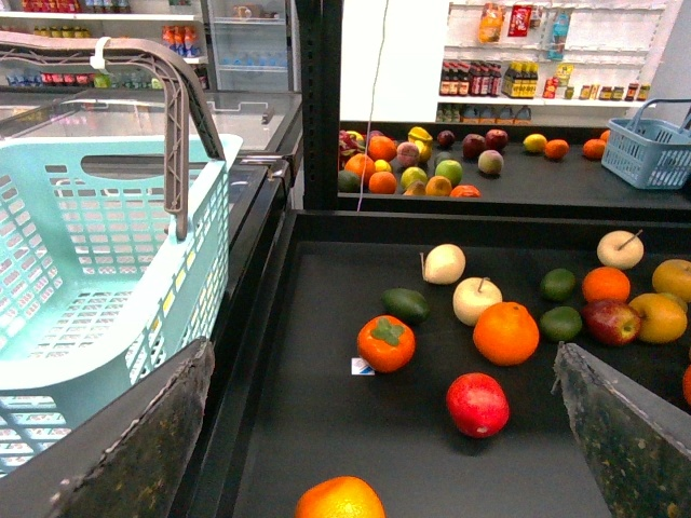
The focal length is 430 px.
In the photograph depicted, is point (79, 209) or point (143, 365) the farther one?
point (79, 209)

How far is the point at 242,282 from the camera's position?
603 millimetres

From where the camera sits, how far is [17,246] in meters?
0.478

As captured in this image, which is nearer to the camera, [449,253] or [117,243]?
[117,243]

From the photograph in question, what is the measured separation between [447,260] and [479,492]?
43.9 centimetres

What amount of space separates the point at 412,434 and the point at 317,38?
0.709 meters

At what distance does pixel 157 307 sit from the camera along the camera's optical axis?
9.30 inches

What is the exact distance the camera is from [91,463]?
62mm

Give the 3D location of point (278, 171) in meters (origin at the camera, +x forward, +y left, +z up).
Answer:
(0.963, 0.149, 0.205)

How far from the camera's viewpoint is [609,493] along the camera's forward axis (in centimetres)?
8.4

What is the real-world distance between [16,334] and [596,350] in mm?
813

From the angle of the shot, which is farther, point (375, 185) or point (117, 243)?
point (375, 185)

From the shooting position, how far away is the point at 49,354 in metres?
0.460

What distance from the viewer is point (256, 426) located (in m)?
0.566

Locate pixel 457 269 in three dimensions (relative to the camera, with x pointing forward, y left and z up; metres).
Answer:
(0.843, -0.220, -0.012)

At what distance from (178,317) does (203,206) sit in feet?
0.297

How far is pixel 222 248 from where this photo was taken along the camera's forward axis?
0.510 meters

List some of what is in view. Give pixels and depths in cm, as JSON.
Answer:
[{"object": "teal basket", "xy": [109, 271], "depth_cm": 56.2}]
